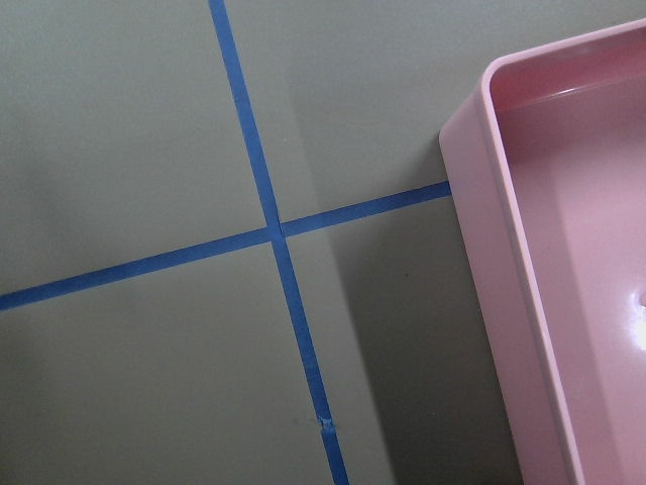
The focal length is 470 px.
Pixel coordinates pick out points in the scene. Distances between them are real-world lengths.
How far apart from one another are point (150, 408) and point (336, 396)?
0.13 meters

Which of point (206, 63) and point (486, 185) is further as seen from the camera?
point (206, 63)

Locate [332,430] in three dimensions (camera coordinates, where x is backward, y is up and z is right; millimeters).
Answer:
(-325, -129, 7)

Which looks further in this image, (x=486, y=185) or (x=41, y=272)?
(x=41, y=272)

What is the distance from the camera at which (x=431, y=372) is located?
0.33m

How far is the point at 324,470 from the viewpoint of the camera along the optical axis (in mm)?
326

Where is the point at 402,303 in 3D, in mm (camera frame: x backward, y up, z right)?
(-323, -41, 55)

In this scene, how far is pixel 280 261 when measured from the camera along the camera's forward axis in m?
0.32

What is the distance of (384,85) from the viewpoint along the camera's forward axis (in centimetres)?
31.6

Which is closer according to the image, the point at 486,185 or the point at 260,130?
the point at 486,185

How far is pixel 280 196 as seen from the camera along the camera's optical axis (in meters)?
0.32

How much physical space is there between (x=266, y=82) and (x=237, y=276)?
0.431 feet

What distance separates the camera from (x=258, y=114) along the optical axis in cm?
31.3

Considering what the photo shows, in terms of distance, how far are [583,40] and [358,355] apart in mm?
223

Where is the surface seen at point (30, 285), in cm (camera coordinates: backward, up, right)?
(-31.2, -2.7, -19.5)

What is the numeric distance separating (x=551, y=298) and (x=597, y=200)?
0.07m

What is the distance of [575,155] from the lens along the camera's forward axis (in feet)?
1.05

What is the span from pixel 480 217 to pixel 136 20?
0.25 metres

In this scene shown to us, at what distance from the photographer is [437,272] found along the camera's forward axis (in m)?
0.32

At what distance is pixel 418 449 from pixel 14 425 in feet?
0.91

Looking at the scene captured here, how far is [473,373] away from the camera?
1.073 feet
